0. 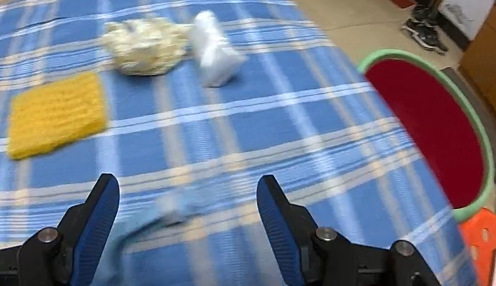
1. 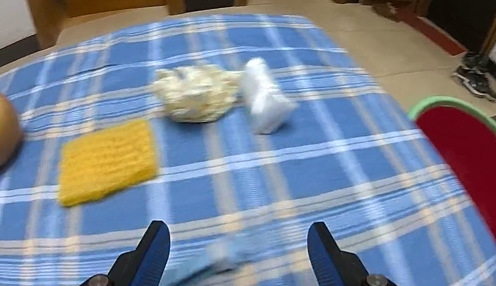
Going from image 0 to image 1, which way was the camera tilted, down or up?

Up.

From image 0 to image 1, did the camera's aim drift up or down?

Up.

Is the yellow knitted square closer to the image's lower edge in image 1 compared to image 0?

Yes.

